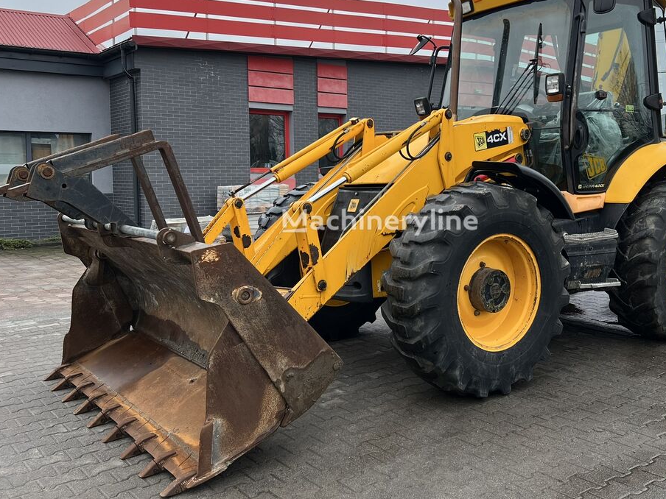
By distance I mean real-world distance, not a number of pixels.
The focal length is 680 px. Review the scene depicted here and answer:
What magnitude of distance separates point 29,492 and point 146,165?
10.6 meters

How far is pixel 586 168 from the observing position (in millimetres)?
5352

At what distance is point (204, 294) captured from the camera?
3255mm

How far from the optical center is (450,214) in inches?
159

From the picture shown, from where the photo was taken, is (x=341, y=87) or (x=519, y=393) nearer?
(x=519, y=393)

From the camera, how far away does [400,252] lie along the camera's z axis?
3.97 m

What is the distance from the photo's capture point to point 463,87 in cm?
560

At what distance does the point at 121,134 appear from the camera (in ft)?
47.6

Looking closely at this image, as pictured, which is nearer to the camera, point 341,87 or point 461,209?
point 461,209

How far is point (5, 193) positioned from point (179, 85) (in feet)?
33.8

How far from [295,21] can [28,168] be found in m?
11.7

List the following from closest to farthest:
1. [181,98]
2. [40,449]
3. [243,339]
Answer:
1. [243,339]
2. [40,449]
3. [181,98]

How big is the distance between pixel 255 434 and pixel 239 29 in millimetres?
11726

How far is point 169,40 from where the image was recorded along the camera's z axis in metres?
12.9

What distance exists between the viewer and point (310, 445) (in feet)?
12.7

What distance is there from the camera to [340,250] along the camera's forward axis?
13.3 feet

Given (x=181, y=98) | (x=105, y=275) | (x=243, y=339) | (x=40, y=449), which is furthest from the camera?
(x=181, y=98)

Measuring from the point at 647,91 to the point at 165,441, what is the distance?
478 cm

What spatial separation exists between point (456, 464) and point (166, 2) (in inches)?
466

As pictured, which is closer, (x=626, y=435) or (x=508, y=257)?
(x=626, y=435)

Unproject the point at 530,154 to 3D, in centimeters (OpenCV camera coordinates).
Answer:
(159, -77, 537)

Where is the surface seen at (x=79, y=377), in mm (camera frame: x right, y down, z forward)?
(-1695, 860, 4756)

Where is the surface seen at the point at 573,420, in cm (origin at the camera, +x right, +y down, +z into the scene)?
(145, 103, 407)
